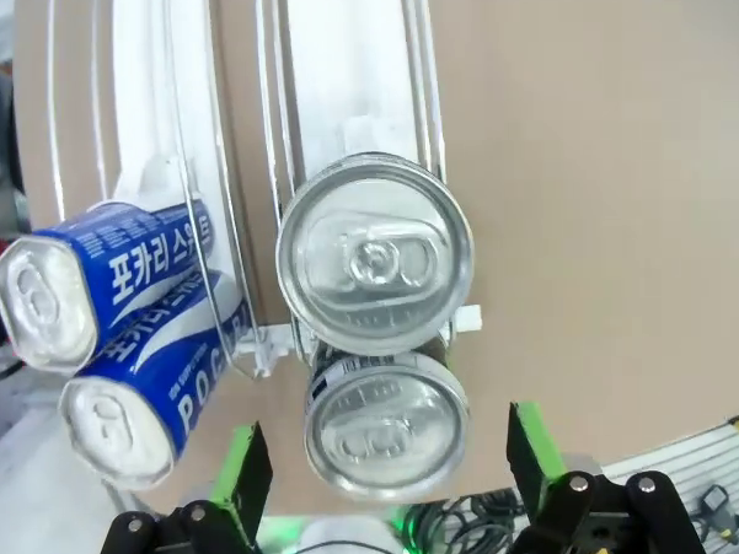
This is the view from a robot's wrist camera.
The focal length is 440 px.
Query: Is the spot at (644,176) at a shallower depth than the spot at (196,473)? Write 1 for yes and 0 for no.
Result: 1
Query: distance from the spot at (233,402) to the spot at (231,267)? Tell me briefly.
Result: Roughly 100 millimeters in a straight line.
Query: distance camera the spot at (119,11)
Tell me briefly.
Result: The camera is 219 millimeters from the spot at (119,11).
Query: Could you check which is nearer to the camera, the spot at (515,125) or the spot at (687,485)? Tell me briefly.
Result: The spot at (515,125) is in front.
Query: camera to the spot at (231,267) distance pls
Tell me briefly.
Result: Looks like 262 millimeters.
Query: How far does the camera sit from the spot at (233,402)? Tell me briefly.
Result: Roughly 295 millimeters from the viewpoint.
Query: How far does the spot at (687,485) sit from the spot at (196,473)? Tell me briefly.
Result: Around 690 millimeters.
